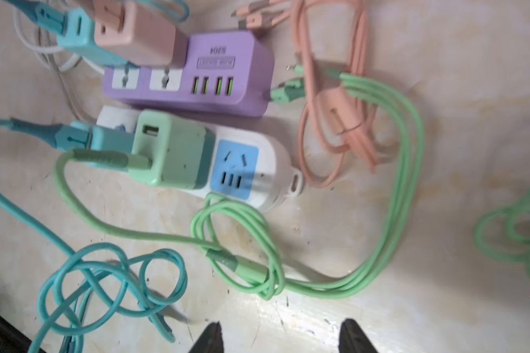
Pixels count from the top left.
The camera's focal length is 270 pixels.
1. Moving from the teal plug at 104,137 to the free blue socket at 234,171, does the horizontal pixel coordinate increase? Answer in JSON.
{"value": "yes"}
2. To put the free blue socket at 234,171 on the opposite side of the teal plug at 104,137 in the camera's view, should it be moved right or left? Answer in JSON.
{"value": "left"}
